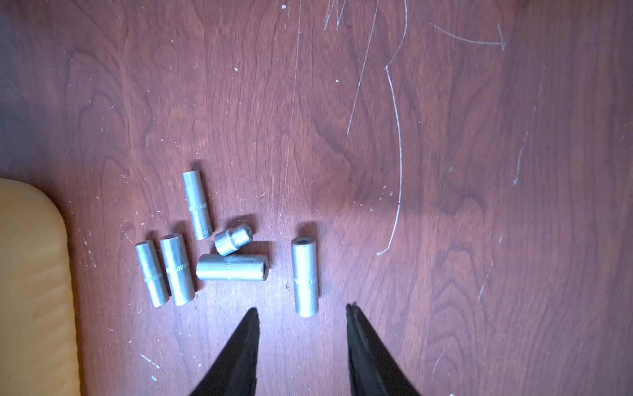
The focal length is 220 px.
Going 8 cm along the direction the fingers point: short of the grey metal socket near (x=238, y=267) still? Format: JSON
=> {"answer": false}
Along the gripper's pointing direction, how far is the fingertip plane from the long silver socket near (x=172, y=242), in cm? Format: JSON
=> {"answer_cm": 6.2}
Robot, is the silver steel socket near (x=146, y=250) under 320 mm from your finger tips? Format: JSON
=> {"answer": true}
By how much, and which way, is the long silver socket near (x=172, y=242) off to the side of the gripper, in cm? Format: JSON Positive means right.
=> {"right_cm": -9.6}
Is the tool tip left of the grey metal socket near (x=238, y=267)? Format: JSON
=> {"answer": false}
